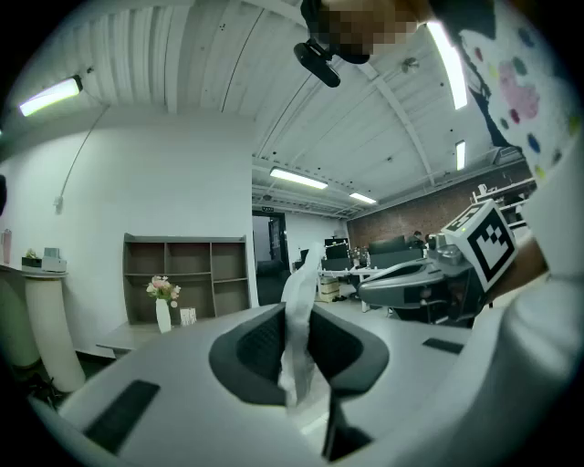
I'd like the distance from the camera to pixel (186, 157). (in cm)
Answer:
I'd estimate 95.5 centimeters.
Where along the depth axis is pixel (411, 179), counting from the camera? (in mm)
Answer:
Approximately 2974 millimeters.
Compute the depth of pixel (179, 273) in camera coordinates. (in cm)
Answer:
Estimated at 79.6 centimeters.
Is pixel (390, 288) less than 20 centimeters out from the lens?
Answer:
Yes.
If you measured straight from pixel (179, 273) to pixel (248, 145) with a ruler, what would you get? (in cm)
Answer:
It's about 141.2 centimeters.
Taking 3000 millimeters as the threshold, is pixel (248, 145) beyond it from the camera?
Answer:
No.
